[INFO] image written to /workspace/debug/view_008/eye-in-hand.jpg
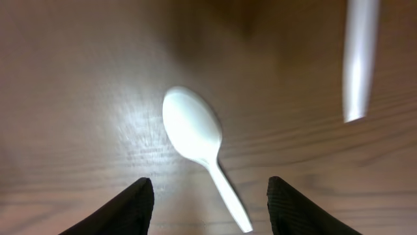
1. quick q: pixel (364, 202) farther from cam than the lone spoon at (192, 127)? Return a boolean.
True
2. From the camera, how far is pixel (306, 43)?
About 14 centimetres.
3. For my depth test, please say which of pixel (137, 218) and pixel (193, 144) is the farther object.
Pixel (193, 144).
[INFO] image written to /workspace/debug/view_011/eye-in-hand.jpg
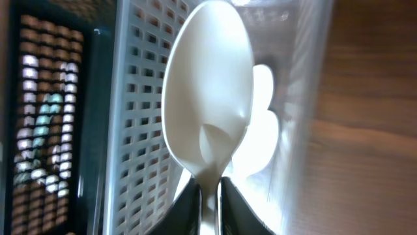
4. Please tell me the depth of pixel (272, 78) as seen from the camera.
About 19 centimetres.
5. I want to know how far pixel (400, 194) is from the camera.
About 16 centimetres.
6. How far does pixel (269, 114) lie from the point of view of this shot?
About 19 centimetres.
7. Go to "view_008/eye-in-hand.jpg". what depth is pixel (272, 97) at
About 15 centimetres.
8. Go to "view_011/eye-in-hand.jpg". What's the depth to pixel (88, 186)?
About 26 centimetres.
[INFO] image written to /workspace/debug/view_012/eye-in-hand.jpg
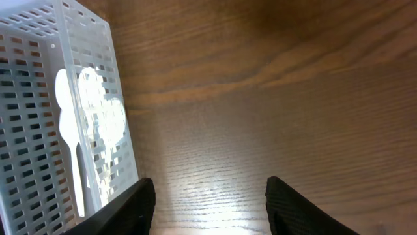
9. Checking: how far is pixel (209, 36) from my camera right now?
About 25 centimetres.
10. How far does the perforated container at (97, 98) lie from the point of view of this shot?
About 24 centimetres.
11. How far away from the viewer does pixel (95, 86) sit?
About 24 centimetres.
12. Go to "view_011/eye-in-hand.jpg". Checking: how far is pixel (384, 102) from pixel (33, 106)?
About 31 centimetres.
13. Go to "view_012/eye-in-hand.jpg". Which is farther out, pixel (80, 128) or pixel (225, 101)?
Pixel (225, 101).
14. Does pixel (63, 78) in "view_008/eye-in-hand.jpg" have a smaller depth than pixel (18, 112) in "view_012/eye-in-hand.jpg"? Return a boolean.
True
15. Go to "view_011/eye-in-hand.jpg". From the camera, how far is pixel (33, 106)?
About 21 centimetres.
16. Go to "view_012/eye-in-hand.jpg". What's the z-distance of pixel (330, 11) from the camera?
About 23 centimetres.
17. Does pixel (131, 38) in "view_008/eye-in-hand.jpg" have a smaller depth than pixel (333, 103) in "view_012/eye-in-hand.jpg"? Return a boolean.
True
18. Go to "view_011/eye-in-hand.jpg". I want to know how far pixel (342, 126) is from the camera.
About 17 centimetres.
